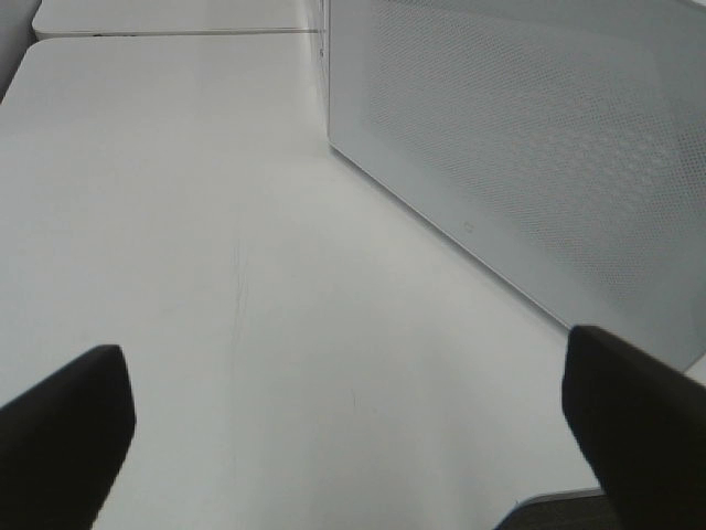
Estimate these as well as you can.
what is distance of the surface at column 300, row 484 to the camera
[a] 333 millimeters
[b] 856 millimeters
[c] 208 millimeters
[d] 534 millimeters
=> a
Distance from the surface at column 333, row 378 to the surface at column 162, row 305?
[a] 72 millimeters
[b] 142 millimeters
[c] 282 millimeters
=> b
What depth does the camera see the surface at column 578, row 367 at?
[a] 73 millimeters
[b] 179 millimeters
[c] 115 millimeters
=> c
